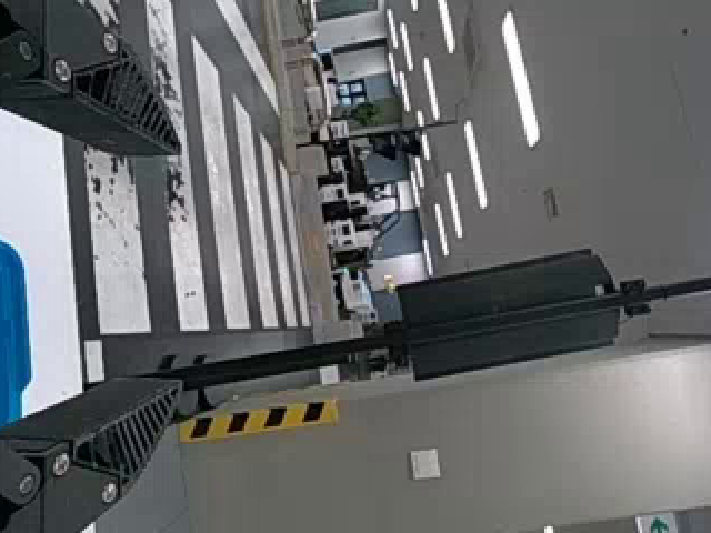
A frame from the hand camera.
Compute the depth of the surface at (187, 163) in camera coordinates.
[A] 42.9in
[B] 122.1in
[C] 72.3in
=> [B]
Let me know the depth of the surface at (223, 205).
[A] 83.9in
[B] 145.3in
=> [B]
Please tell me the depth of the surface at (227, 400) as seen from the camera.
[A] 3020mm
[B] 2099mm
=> [A]
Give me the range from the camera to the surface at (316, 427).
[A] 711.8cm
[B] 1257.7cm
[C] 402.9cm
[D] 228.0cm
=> [D]
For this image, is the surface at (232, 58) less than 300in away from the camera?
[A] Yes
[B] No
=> [A]
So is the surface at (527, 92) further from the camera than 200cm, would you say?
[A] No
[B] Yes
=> [B]
